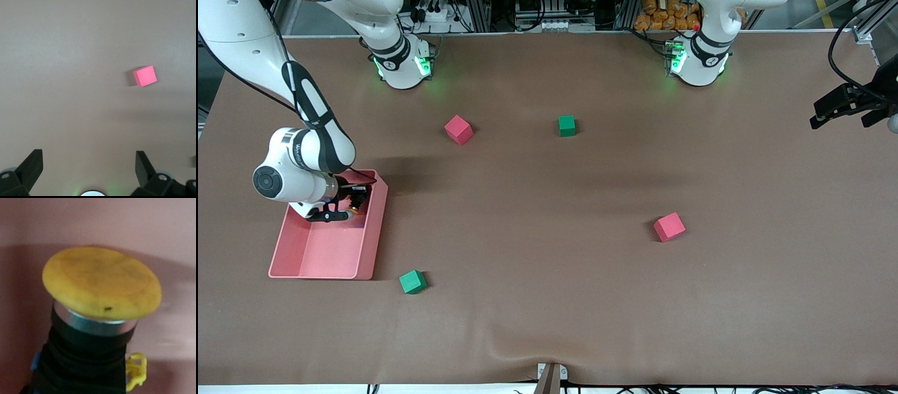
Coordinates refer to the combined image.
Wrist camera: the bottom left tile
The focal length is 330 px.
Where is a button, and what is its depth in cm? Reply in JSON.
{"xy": [98, 307], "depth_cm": 10.0}
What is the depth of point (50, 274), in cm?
10.9
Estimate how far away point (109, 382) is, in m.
0.121
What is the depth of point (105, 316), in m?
0.101
